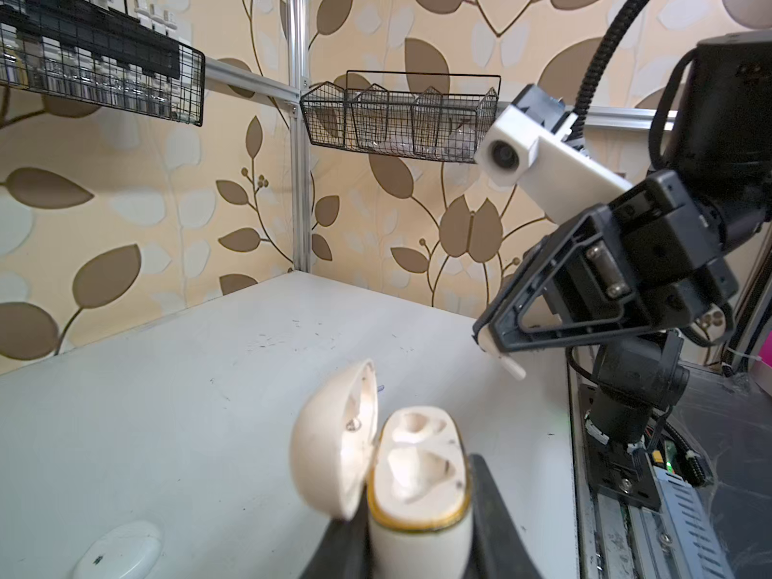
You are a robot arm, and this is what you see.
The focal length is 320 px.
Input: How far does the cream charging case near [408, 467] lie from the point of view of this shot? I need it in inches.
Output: 2.9
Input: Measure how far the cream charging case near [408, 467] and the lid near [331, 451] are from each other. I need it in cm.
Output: 1.9
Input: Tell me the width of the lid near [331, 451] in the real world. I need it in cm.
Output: 2.0
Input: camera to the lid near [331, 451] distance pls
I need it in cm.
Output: 6.6
